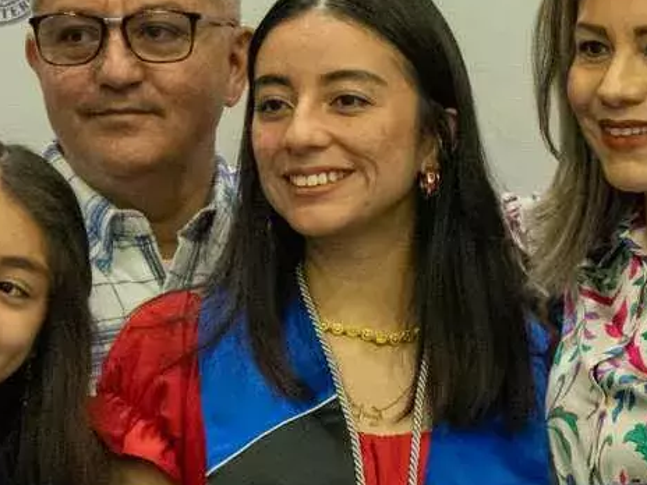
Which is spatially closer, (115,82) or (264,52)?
(264,52)

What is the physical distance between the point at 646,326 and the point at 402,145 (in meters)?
0.42

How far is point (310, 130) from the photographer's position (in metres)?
2.74

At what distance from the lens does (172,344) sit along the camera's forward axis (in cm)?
276

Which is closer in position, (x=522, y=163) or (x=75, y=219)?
(x=75, y=219)

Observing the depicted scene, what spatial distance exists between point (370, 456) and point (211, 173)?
928mm

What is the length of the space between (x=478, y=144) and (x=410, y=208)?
0.42 ft

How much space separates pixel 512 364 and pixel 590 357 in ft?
0.59

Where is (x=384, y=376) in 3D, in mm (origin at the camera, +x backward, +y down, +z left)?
(-2763, 174, -78)

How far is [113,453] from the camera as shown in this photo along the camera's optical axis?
8.91ft

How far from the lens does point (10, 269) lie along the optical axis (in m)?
2.73

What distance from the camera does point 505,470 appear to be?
2700 millimetres

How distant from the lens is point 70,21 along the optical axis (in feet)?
11.1

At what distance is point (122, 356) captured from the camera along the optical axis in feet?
9.10

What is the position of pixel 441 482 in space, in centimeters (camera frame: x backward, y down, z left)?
(-266, 30, -15)

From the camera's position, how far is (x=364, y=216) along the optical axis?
2.77 m

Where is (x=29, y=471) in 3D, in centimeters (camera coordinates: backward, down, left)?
(-269, 28, 36)

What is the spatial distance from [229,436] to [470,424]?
0.31 meters

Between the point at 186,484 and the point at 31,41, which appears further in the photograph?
the point at 31,41

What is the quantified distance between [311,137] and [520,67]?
0.86m

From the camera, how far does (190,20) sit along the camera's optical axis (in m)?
3.37
